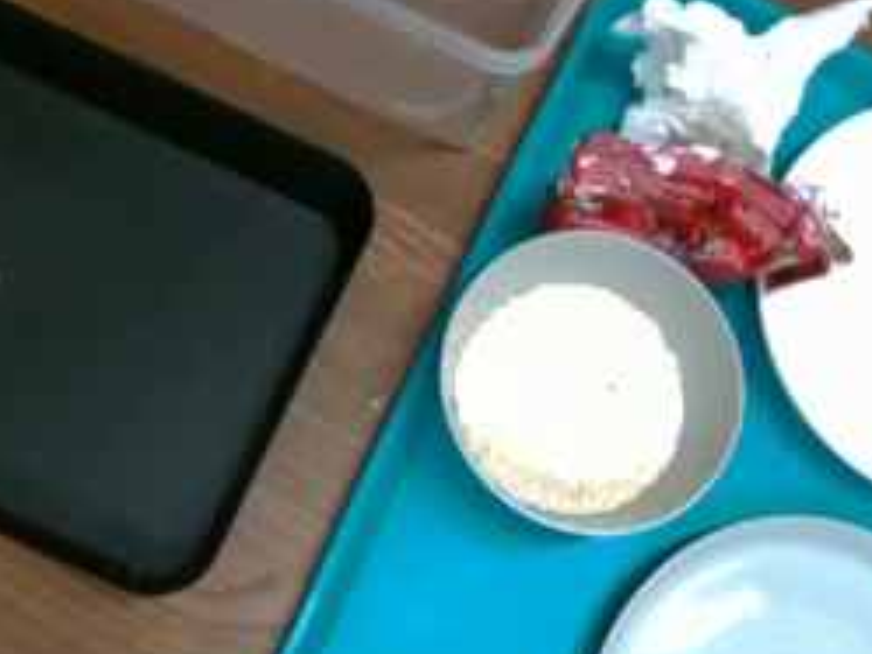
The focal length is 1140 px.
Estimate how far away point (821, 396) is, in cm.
49.3
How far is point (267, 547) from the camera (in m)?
0.457
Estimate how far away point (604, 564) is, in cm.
47.2
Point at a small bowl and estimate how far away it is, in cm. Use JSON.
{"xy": [597, 260], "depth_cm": 45.9}
